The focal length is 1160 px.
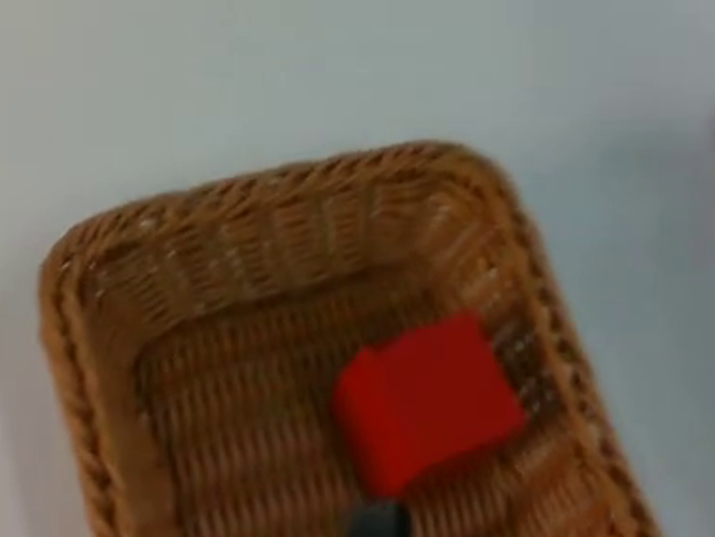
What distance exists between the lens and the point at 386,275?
499mm

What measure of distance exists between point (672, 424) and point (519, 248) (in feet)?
0.37

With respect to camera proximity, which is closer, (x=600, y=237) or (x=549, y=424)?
(x=549, y=424)

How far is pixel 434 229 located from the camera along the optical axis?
1.596ft

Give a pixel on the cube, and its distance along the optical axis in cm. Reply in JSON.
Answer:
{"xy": [426, 398], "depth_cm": 41.7}

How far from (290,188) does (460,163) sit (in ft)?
0.23

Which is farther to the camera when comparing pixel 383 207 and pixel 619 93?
pixel 619 93

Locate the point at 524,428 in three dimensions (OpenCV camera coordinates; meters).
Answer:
(0.065, 0.062, 0.451)

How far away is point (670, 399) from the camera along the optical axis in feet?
1.66

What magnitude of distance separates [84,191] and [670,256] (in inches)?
10.55

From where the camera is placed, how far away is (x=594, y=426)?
0.43 meters

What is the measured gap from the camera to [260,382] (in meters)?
0.47

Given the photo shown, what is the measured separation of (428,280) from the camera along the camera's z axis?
0.50 meters

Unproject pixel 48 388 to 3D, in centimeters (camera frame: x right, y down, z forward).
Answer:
(-12.4, 4.8, 46.8)

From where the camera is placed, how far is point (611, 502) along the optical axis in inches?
16.40

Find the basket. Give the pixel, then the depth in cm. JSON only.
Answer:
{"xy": [263, 190], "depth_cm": 44.9}

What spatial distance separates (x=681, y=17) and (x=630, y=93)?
60 mm

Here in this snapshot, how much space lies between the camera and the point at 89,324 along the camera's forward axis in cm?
42.0

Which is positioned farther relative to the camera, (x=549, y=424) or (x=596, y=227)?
(x=596, y=227)
